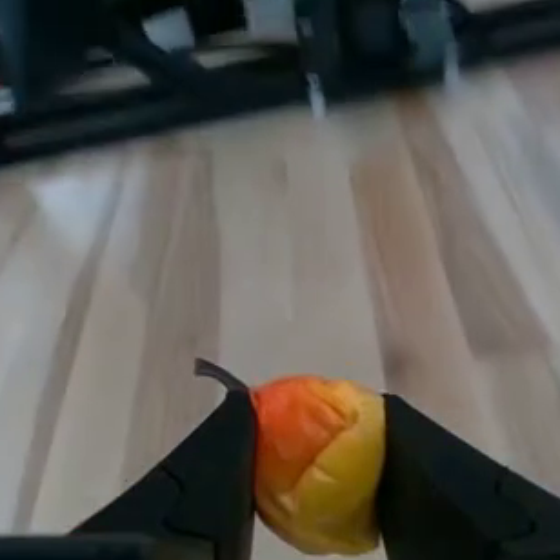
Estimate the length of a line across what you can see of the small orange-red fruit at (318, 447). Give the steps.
Actual size ≈ 2.7 cm
Opposite edges: (318, 377), (318, 553)
Size in the image = 553 - 377 = 176 px
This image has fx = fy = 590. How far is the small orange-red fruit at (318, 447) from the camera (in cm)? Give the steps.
Distance from the camera = focal length × actual size / size in the image = 590 × 2.7 / 176 = 9.1 cm
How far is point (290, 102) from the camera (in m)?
0.494
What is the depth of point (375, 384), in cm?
29.2
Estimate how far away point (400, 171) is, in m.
0.402
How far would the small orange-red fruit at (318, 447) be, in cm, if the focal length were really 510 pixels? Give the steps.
Distance from the camera = focal length × actual size / size in the image = 510 × 2.7 / 176 = 7.8 cm
